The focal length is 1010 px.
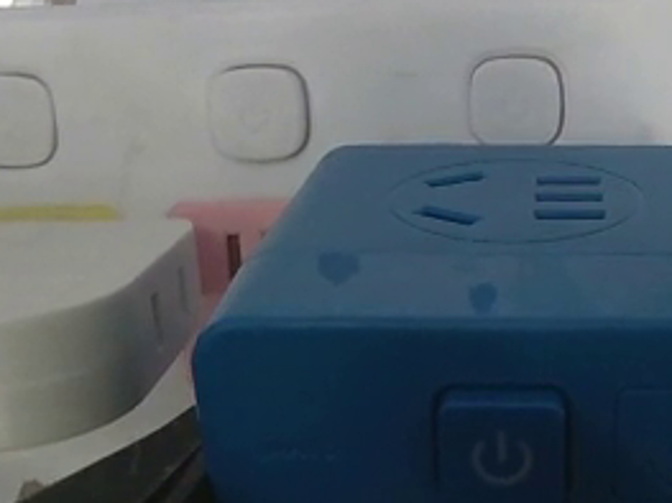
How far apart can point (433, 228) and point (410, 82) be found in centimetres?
5.7

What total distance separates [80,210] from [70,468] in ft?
0.217

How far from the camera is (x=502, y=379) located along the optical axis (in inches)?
3.60

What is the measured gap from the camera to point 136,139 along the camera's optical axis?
0.567ft

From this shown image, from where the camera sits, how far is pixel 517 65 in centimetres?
16.1

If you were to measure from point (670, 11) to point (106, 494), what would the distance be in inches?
4.46

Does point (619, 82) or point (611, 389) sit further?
point (619, 82)

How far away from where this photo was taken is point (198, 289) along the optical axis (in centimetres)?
16.0

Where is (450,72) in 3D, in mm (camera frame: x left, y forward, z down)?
(-19, 163, -29)

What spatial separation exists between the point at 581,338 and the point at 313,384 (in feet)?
0.083

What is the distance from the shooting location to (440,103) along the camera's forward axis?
6.48 inches

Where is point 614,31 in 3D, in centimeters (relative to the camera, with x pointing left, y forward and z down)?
(-4.5, 15.9, -3.6)

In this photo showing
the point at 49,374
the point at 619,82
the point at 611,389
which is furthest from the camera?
the point at 619,82

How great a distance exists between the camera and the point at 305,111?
16.8 cm

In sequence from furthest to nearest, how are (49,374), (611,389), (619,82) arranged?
(619,82) > (49,374) > (611,389)

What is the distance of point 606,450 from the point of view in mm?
91

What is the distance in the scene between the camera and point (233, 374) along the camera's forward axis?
0.097 meters

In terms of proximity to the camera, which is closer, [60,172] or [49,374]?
[49,374]

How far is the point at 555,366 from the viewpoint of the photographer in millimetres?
90

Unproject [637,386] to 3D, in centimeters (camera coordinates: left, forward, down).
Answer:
(-2.8, 8.9, 1.2)

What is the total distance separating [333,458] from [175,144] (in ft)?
0.287

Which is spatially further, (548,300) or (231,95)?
(231,95)

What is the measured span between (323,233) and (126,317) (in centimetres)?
3.2
